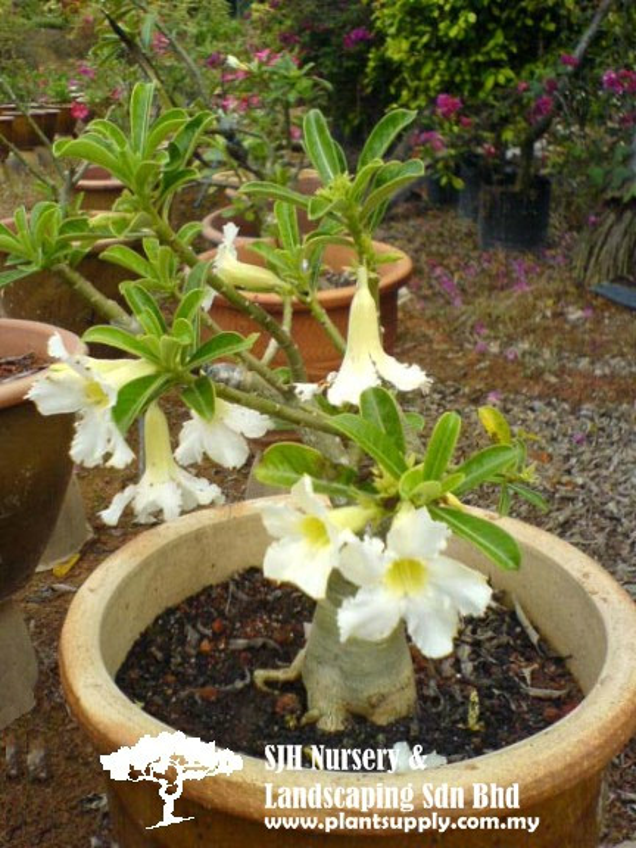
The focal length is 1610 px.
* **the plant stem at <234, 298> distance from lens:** 97.6 centimeters
